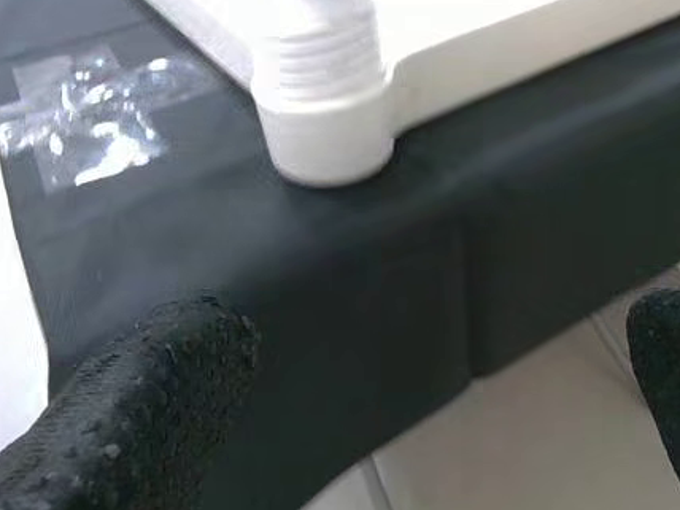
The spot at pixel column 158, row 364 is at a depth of 0.076 metres.
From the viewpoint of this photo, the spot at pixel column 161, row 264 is 0.207 metres away.
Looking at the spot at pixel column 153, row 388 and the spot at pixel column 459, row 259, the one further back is the spot at pixel column 459, row 259.
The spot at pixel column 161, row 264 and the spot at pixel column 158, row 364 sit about 0.135 metres from each other.
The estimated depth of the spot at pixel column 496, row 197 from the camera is 0.233 metres.
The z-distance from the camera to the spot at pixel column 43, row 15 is 0.349 metres.
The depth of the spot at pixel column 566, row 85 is 0.262 metres.
